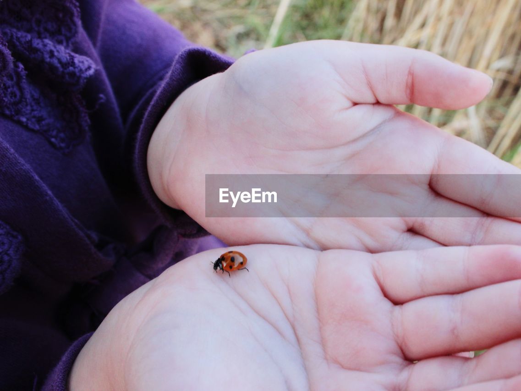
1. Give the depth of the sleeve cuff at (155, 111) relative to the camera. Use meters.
Roughly 0.186 m.
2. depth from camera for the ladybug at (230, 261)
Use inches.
Roughly 6.3 in.
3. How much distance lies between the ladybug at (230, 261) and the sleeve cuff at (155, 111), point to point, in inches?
2.1 in
